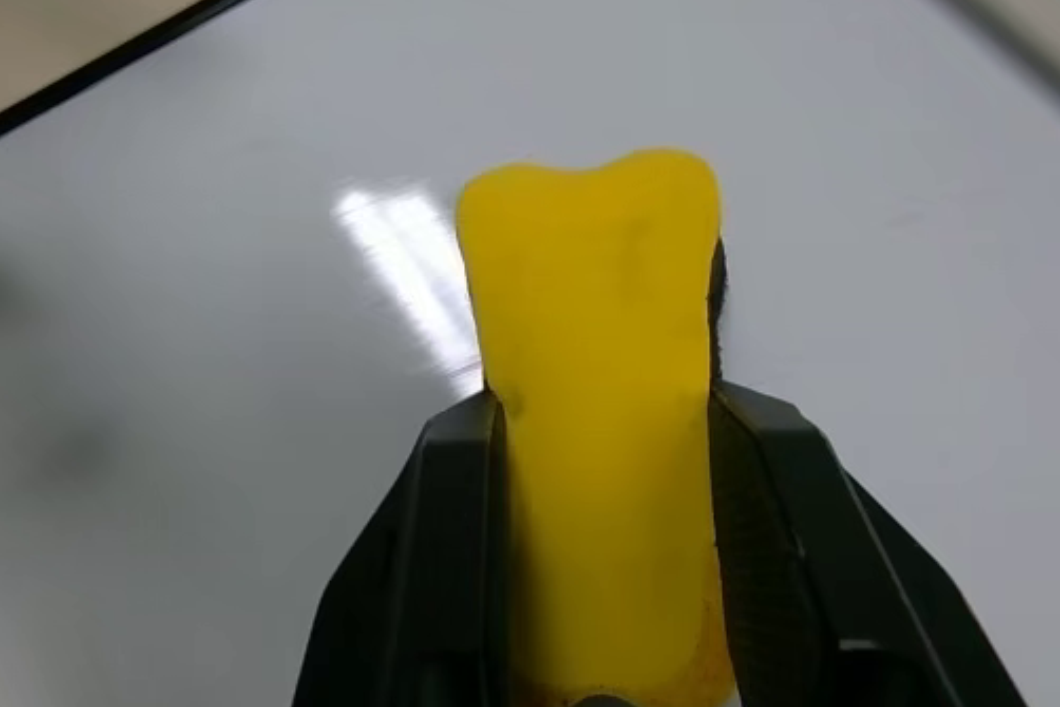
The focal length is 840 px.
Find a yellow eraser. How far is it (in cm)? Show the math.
Position in the image: (585, 260)
Endpoints: (587, 171), (601, 692)
Size in the image = sqrt((601 - 587)^2 + (692 - 171)^2) = 521 px
Real size: about 6.4 cm
Depth = focal length * real size / size in the image = 840 * 6.4 / 521 = 10.3 cm
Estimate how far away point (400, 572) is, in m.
0.068
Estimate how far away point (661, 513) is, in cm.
9.5
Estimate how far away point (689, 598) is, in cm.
9.3
